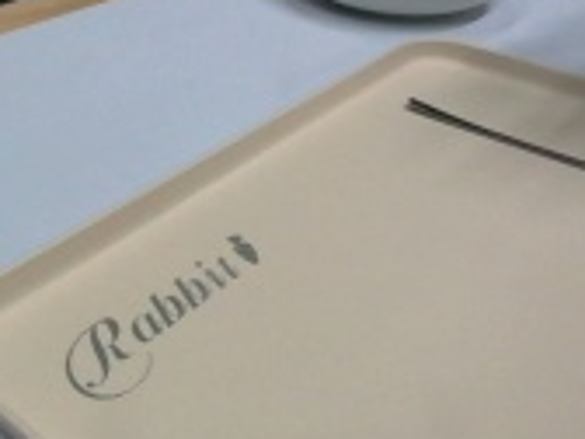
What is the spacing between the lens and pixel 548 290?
1.005 feet

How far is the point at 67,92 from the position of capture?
1.366ft

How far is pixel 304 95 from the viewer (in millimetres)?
437

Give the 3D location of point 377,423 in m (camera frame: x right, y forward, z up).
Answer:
(0.025, 0.243, -0.062)

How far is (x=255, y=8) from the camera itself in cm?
55.2

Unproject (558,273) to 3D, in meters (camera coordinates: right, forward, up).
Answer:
(0.103, 0.315, -0.020)

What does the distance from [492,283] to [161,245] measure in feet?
0.426

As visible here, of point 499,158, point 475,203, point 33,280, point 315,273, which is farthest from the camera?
point 499,158

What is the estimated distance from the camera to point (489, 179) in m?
0.372

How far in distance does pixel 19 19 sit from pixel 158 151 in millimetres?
260

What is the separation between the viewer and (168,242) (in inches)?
12.03

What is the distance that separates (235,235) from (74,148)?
107 millimetres

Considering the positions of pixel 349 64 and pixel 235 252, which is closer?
pixel 235 252

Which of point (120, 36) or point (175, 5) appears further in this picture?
point (175, 5)

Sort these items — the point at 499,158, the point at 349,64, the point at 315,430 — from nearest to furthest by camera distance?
the point at 315,430, the point at 499,158, the point at 349,64

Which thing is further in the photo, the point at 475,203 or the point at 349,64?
the point at 349,64

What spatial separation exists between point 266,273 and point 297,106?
12.9 centimetres

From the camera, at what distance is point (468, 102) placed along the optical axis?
44.0 centimetres

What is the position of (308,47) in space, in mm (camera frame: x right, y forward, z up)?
(10, 498, 115)

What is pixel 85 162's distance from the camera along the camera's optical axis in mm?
354

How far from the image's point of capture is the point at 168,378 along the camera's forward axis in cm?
24.7

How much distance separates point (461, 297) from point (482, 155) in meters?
0.116

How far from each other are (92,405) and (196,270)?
0.075m
